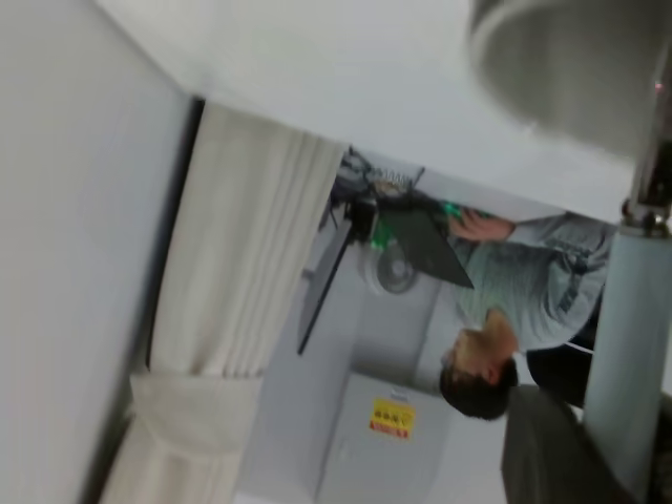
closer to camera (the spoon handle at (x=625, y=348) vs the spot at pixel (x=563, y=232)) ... spoon handle at (x=625, y=348)
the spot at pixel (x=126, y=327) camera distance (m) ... 0.8
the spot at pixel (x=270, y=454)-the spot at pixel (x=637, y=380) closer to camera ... spot at pixel (x=637, y=380)
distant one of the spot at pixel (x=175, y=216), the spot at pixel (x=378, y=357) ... spot at pixel (x=378, y=357)
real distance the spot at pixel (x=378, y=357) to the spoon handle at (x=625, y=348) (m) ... 3.4
